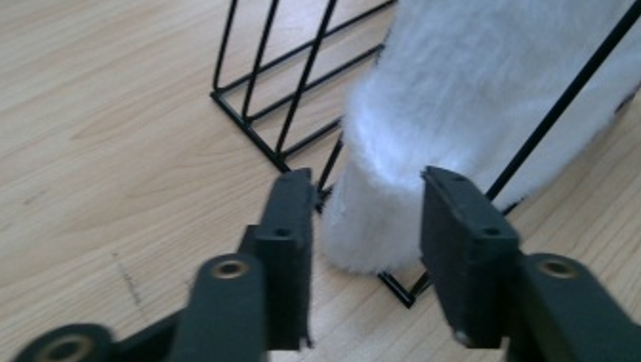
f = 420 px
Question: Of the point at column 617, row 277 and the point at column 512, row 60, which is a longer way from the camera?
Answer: The point at column 617, row 277

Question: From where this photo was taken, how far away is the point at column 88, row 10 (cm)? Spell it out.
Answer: Twenty-nine centimetres

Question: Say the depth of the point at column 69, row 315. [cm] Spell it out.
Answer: Eighteen centimetres

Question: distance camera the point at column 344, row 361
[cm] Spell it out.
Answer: Sixteen centimetres

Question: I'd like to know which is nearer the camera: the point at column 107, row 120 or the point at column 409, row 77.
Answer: The point at column 409, row 77

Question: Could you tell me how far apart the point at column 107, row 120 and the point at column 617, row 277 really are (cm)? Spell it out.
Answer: Twenty-seven centimetres

